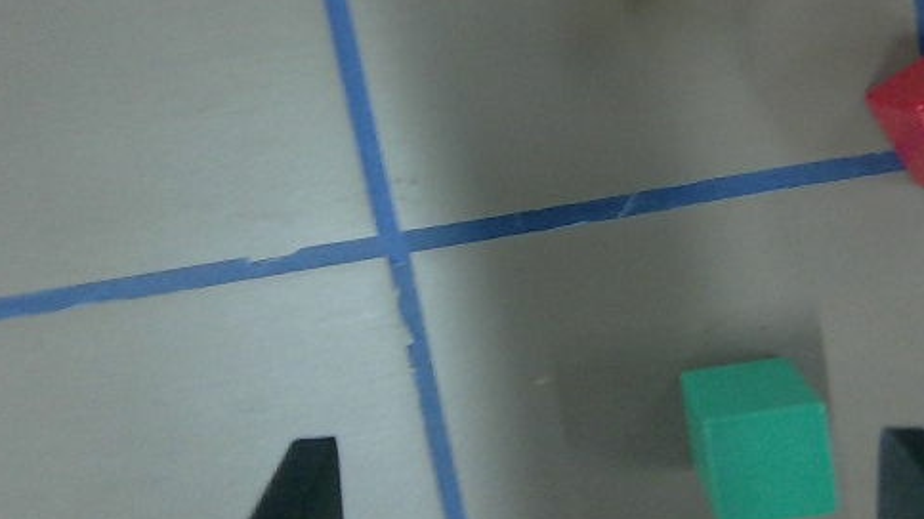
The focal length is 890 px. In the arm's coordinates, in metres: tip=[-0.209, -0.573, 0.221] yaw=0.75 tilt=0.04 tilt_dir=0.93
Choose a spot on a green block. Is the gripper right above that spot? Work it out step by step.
Green block: at (755, 418)
Going straight down, the gripper lands at: (547, 213)
Error right in the picture ≈ 0.078 m
Error up in the picture ≈ -0.075 m
Picture right, in the arm's axes = (cos(yaw), sin(yaw)) = (cos(0.75), sin(0.75)) = (0.732, 0.682)
Picture up, in the arm's axes = (-sin(yaw), cos(yaw)) = (-0.682, 0.732)
Move = error right × picture right + error up × picture up = 0.078 × (0.732, 0.682) + (-0.075) × (-0.682, 0.732) = (0.108, -0.002) m
Target = tip + move = (-0.209, -0.573) + (0.108, -0.002) = (-0.101, -0.575) m
Length of the move = √(0.108² + (-0.002)²) = 0.108 m
Lined up (within 0.02 m)? 0.108 ≥ 0.02, so no
